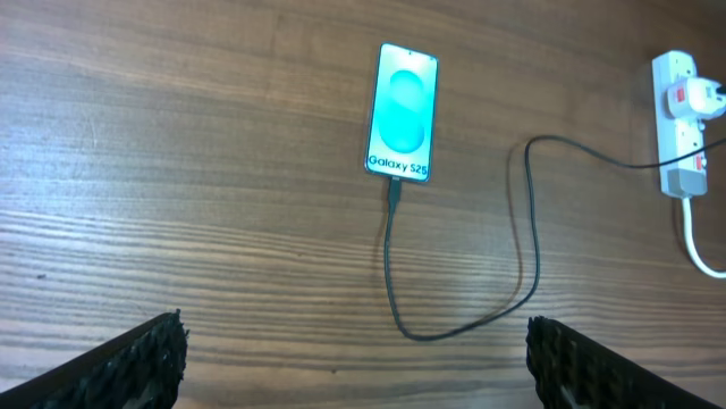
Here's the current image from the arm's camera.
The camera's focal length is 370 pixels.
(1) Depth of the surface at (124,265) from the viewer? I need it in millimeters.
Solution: 300 mm.
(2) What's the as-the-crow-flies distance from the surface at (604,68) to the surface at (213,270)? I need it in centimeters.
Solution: 55.5 cm.
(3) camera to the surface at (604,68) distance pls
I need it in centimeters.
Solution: 50.2 cm.
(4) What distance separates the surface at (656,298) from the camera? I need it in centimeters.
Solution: 46.7 cm.
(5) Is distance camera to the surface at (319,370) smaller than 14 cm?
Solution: No.
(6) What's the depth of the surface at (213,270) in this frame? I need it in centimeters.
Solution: 31.9 cm.
